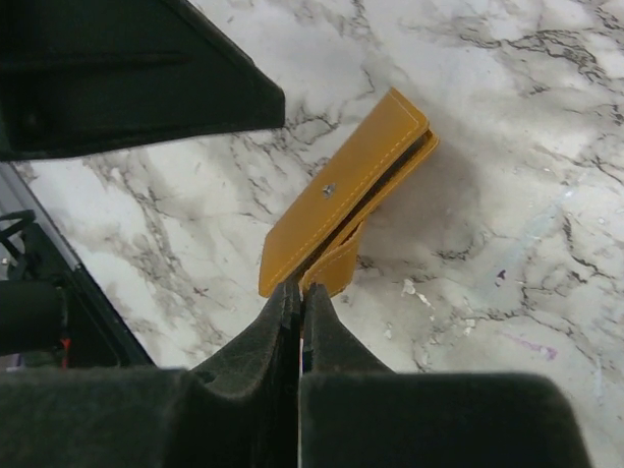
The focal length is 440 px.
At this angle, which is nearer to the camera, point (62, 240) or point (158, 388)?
point (158, 388)

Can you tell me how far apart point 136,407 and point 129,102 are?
0.386 ft

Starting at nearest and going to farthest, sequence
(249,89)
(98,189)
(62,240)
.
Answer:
(249,89), (98,189), (62,240)

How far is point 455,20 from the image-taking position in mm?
217

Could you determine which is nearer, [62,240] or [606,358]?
[606,358]

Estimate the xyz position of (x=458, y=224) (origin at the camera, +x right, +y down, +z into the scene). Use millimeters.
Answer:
(72, -5, 214)

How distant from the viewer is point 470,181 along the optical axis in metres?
0.21

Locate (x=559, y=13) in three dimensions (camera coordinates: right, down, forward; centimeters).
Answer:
(11.0, -9.8, 19.2)

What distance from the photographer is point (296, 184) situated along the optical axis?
0.878 feet

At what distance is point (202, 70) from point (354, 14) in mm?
149

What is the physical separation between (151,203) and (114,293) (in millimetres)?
85

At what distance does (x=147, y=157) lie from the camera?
0.35 m

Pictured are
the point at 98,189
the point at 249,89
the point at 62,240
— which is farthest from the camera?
the point at 62,240

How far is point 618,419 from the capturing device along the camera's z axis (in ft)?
0.58

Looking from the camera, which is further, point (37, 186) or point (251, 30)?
point (37, 186)

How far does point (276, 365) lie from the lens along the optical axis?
0.265ft

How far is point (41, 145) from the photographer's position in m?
0.12

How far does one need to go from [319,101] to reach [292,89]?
0.88 inches

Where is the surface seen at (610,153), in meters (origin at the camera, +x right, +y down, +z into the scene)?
(0.124, -0.034, 0.180)

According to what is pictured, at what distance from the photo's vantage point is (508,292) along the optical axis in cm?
20.1

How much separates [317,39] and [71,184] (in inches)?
10.86

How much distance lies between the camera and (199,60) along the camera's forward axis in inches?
5.20

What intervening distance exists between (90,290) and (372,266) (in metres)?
0.27
